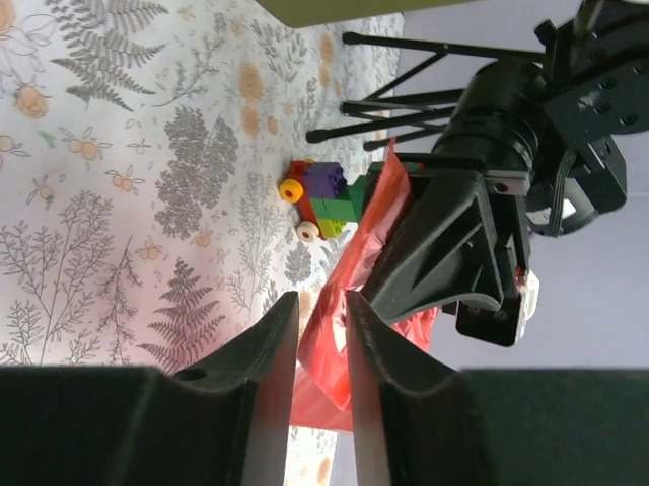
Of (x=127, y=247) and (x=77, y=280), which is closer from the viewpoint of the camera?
(x=77, y=280)

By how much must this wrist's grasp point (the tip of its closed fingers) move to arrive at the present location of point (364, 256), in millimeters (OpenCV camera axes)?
(17, -15, 11)

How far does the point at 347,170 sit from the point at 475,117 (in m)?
0.41

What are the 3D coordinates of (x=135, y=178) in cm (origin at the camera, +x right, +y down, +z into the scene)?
(-15.3, -5.6, 32.0)

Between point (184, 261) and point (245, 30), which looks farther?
point (245, 30)

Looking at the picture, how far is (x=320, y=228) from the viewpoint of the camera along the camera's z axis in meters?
0.52

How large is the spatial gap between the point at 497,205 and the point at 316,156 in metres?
0.39

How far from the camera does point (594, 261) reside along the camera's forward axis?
1.874ft

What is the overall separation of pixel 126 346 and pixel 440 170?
281 mm

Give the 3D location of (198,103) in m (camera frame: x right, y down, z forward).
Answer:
(-0.118, -0.134, 0.369)

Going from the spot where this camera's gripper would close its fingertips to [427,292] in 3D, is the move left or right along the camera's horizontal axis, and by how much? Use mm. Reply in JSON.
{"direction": "right", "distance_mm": 51}

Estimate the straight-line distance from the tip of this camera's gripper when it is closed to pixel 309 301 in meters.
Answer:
0.42

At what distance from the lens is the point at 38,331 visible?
26.6 centimetres

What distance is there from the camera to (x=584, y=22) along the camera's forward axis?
19.3cm

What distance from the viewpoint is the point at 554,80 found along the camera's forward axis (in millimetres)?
221

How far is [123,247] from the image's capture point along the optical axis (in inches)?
12.38

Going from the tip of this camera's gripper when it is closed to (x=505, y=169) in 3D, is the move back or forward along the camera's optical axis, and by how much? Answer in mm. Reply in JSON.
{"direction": "forward", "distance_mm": 28}

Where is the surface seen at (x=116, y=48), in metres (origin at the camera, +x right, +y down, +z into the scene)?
(-0.158, -0.151, 0.298)

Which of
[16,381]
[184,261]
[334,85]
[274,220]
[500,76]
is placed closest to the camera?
[16,381]

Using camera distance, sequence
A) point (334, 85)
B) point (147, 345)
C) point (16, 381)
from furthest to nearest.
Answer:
point (334, 85), point (147, 345), point (16, 381)

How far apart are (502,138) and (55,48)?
0.953 ft

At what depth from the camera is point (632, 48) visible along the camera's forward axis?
0.18 meters

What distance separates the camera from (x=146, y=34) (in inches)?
12.54

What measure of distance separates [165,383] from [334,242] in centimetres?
57.6

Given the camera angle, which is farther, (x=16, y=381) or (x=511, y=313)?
(x=511, y=313)

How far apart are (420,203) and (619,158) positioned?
172mm

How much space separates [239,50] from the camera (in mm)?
409
